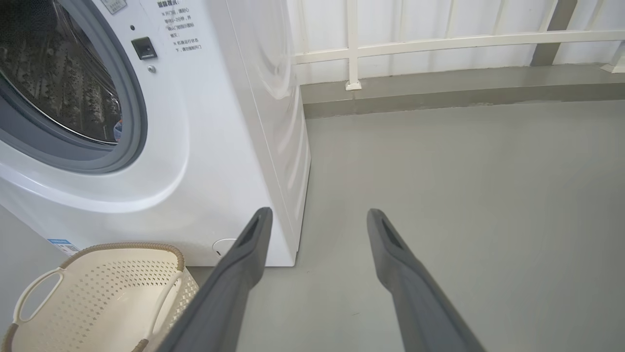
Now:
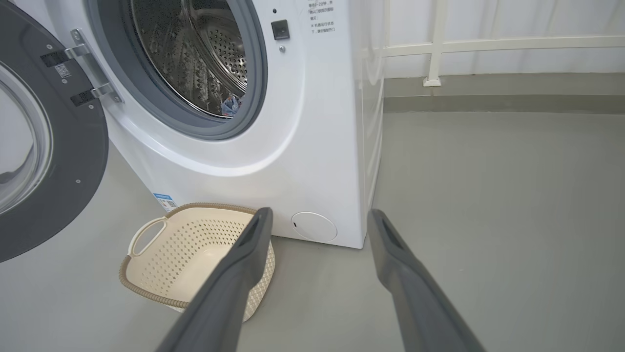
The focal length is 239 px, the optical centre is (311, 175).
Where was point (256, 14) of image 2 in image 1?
[113, 32]
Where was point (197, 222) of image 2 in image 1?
[105, 266]
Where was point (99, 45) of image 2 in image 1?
out of view
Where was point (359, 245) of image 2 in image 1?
[290, 263]
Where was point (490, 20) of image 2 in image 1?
[398, 24]
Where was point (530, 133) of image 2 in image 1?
[441, 127]
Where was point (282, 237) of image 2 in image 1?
[209, 267]
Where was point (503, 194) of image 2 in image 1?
[421, 188]
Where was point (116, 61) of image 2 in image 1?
out of view
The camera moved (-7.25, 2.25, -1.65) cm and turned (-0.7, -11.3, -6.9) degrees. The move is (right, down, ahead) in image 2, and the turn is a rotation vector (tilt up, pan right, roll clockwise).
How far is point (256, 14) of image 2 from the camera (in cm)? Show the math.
In image 1: (113, 32)
Lens distortion: too large to triangulate
Depth by eye: about 29.5 cm
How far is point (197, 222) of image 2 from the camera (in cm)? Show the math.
In image 1: (105, 266)
Lens distortion: too large to triangulate
Depth by eye: about 57.8 cm
